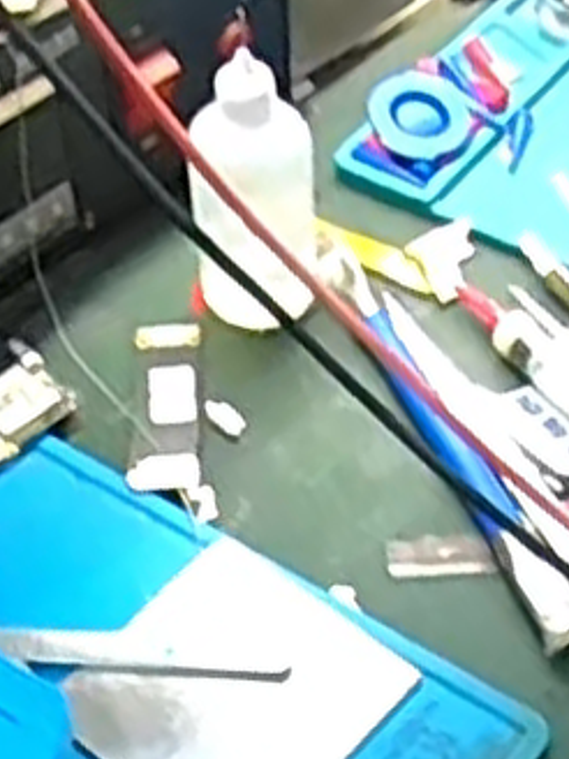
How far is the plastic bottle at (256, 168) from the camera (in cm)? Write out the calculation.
Opposite edges: (243, 48), (261, 332)
Physical span: about 8.2 cm
Span in the image = sqrt((261 - 243)^2 + (332 - 48)^2) = 285 px
Focal length: about 1450 px
Distance = focal length * physical span / span in the image = 1450 * 8.2 / 285 = 41.7 cm
